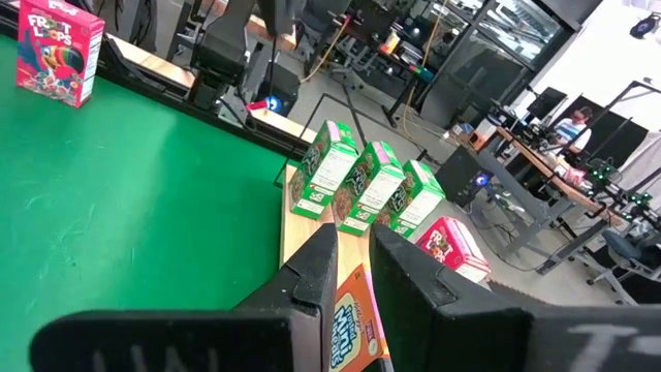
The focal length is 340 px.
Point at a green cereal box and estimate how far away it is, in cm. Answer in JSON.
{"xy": [332, 155], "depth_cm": 41.7}
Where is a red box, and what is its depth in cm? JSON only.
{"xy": [446, 242], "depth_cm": 38.8}
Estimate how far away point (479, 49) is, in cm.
453.8
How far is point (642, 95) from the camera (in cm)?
321.9
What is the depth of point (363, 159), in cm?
48.7
